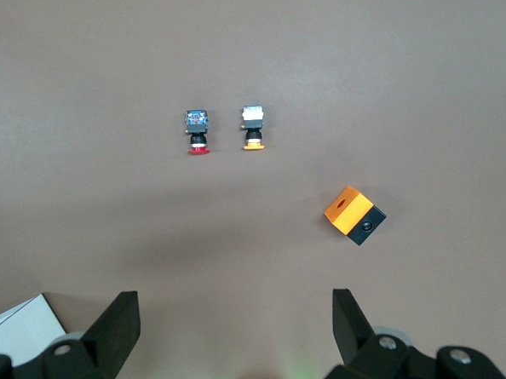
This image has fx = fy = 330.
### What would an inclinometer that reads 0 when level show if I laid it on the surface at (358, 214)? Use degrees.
1 deg

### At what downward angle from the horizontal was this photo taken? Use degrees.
79 deg

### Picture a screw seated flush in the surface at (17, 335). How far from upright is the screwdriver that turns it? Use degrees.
86 deg

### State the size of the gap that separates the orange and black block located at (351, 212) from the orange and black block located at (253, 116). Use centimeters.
16.3 cm

